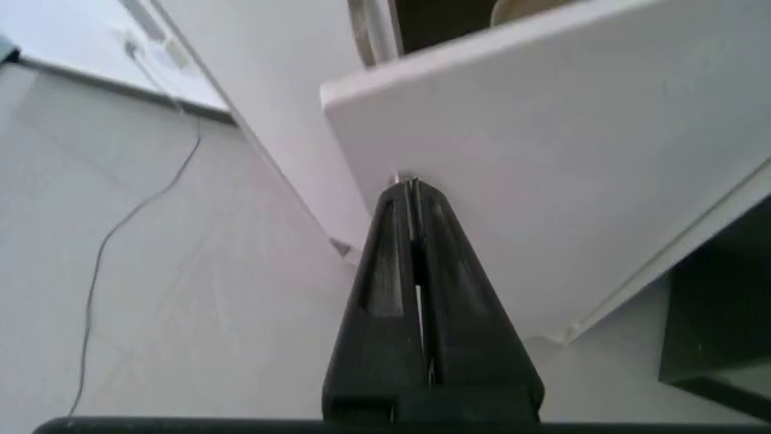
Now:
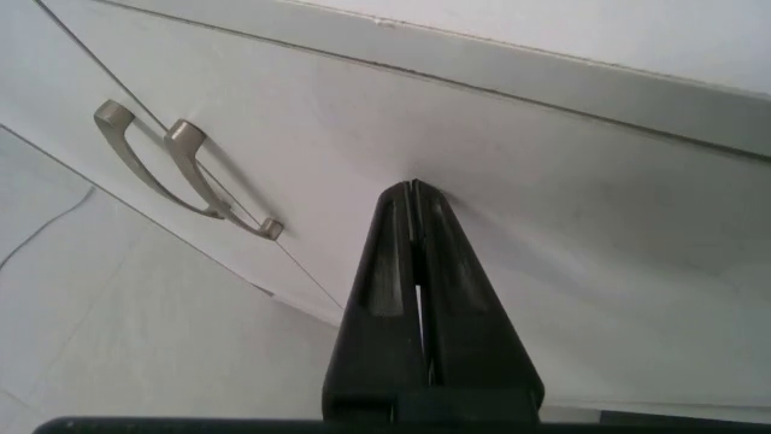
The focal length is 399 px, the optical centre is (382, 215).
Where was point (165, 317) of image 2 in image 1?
[248, 279]
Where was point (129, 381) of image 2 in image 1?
[218, 334]
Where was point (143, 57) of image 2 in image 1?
out of view
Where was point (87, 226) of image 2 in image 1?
[176, 204]
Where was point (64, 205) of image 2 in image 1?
[156, 187]
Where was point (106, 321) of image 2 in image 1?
[196, 283]
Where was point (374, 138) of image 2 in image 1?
out of view
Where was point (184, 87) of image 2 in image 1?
out of view
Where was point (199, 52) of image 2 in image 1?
out of view
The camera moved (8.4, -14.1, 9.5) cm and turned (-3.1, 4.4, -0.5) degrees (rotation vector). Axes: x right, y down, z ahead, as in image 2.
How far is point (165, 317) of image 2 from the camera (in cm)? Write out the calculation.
In image 1: (248, 279)
Lens distortion: small
With the camera's turn undone = (248, 279) rotated by (3.1, -4.4, 0.5) degrees = (214, 257)
Parallax in y = 257 - 317 = -60 px
Pixels from centre = 257 - 215 = 42 px
Depth = (focal length × move down - pixels from centre × move ahead) / parallax = (399 × (-14.1) - 42 × 9.5) / (-60) = (-5625.9 - 399) / (-60) = -6024.9 / (-60) = 100.4 cm
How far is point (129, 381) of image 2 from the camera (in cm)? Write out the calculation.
In image 1: (218, 334)
Lens distortion: small
With the camera's turn undone = (218, 334) rotated by (3.1, -4.4, 0.5) degrees = (183, 313)
Parallax in y = 313 - 381 = -68 px
Pixels from centre = 313 - 215 = 98 px
Depth = (focal length × move down - pixels from centre × move ahead) / parallax = (399 × (-14.1) - 98 × 9.5) / (-68) = (-5625.9 - 931) / (-68) = -6556.9 / (-68) = 96.4 cm
